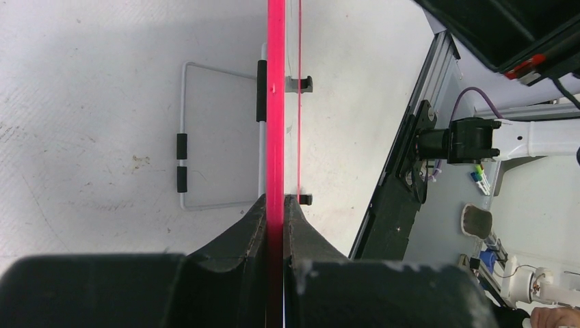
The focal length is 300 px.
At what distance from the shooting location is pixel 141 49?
27.8 centimetres

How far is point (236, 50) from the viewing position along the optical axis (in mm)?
344

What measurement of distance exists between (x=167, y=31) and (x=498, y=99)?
34.45 inches

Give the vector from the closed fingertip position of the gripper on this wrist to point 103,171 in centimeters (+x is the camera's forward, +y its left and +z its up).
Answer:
(11.2, 15.9, 1.3)

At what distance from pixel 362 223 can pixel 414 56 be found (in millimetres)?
370

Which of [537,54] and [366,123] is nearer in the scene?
[537,54]

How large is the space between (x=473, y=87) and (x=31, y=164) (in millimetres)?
911

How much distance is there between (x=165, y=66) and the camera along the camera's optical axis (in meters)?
0.292

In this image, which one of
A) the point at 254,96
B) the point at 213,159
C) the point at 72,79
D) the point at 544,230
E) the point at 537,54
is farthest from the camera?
the point at 544,230

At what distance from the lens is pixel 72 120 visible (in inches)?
9.64

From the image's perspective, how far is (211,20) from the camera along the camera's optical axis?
0.322 meters

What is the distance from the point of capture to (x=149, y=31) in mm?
281

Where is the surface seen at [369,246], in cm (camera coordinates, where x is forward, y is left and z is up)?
(52.4, -14.4, -13.9)

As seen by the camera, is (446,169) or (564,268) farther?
(564,268)

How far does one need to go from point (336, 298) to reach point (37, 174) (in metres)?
0.286

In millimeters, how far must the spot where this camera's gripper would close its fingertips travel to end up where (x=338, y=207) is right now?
335

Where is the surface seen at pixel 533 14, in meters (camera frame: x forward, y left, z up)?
(0.156, -0.131, 0.082)

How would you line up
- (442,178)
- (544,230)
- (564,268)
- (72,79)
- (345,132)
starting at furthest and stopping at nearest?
(544,230) → (564,268) → (442,178) → (345,132) → (72,79)

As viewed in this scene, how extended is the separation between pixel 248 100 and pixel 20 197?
0.757 ft

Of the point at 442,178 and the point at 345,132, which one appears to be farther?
the point at 442,178

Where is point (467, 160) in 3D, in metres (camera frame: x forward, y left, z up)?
(0.520, -0.317, 0.012)

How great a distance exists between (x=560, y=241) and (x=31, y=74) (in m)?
2.759

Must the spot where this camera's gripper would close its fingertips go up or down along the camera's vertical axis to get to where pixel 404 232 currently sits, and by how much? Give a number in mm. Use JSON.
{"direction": "down", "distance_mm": 115}

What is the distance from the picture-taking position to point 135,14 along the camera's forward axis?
27.3 cm

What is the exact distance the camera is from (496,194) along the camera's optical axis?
2.341 m

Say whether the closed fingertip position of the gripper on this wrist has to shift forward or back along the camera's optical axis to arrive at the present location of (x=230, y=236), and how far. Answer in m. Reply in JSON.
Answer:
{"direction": "back", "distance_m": 0.058}

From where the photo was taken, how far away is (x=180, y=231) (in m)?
0.308
